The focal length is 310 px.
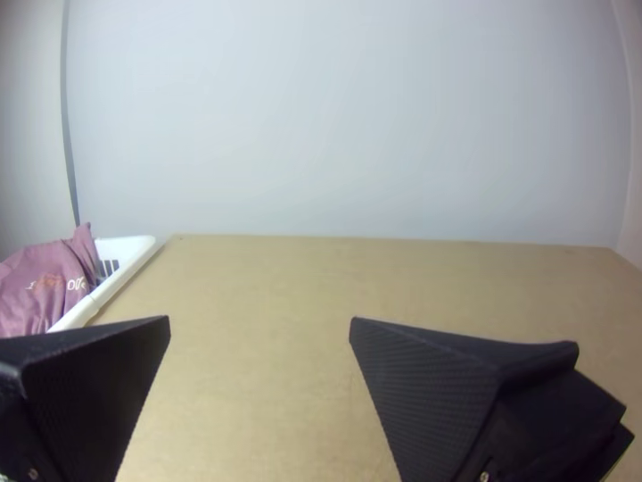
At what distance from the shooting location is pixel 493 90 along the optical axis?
58.5 centimetres

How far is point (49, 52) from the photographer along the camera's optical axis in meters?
0.459

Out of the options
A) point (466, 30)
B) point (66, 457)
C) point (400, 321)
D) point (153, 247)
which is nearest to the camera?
point (66, 457)

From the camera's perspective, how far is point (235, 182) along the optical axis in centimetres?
64.7

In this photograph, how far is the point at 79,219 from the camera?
66.1 cm

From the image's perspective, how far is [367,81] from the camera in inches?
22.63

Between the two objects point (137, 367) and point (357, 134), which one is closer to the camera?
point (137, 367)

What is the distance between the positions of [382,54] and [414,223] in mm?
378

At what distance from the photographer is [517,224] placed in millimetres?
704

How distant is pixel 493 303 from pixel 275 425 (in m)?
0.301

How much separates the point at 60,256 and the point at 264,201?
1.479 feet

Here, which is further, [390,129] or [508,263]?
[390,129]

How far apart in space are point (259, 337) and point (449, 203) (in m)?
0.573

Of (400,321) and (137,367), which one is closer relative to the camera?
(137,367)

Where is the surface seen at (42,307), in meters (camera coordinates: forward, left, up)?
(0.315, 0.414, -0.103)

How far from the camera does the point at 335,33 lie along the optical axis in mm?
534

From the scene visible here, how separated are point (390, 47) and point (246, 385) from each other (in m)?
0.651

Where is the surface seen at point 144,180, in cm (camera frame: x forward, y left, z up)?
(63.4, 41.4, 14.8)

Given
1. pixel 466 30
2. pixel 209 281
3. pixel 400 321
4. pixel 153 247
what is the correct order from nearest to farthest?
pixel 400 321
pixel 209 281
pixel 153 247
pixel 466 30

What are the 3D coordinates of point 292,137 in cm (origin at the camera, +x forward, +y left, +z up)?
(61.5, 5.3, 21.4)

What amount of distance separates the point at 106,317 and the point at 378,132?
586 mm

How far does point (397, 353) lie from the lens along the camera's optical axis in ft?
0.270

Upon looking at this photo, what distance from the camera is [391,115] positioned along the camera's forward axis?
0.602m
